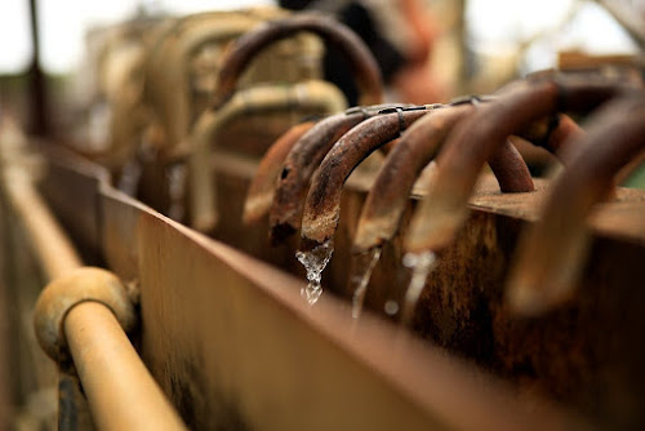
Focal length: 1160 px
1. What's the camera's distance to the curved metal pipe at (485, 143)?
108.8 cm
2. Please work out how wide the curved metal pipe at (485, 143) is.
3.9 cm
